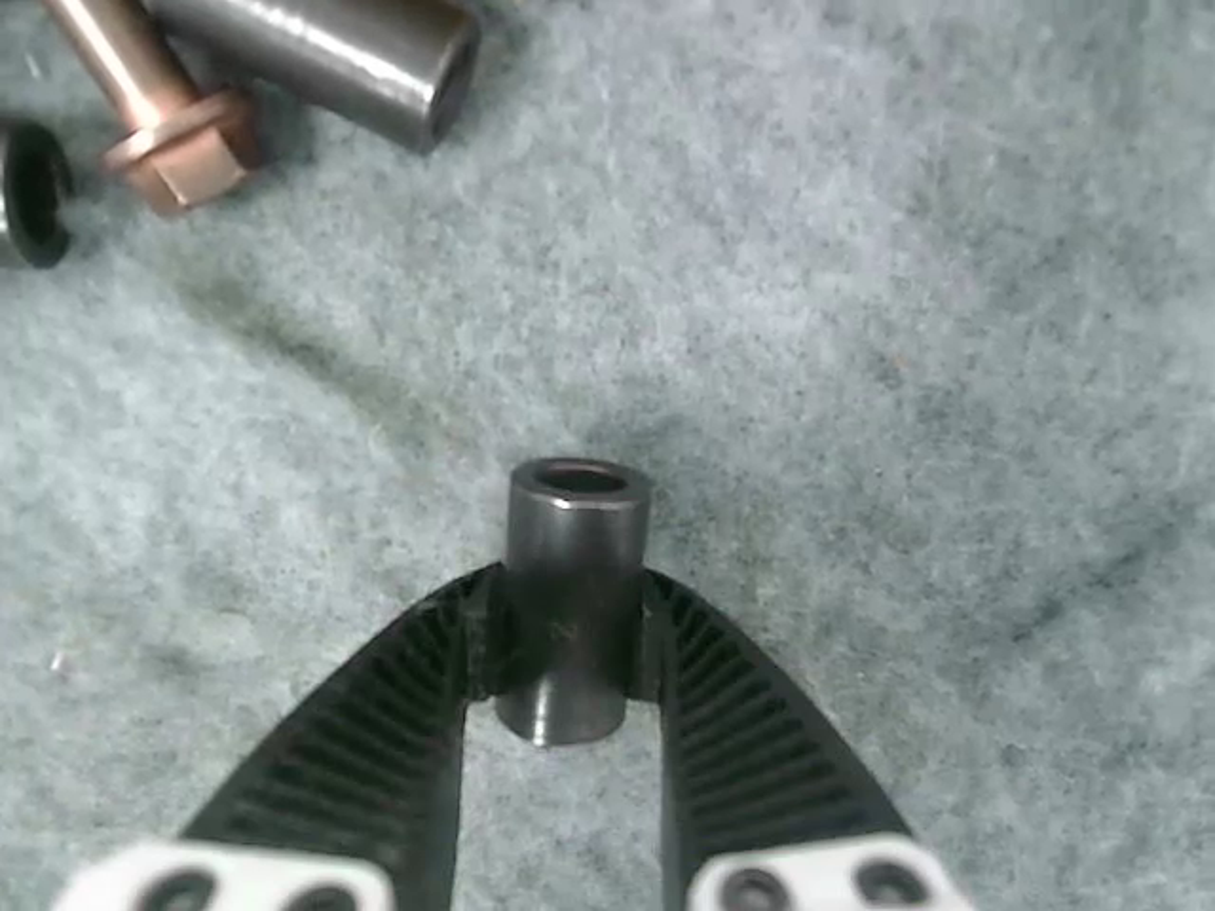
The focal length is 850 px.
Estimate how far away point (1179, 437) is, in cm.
13.3
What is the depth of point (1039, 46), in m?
0.122
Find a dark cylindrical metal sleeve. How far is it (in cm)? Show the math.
Position in the image: (579, 541)
Opposite edges: (570, 743), (577, 457)
Span in pixels = sqrt((577 - 570)^2 + (743 - 457)^2) = 286 px
True span ≈ 3.9 cm
Distance = focal length * true span / span in pixels = 850 * 3.9 / 286 = 11.6 cm
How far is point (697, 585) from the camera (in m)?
0.132
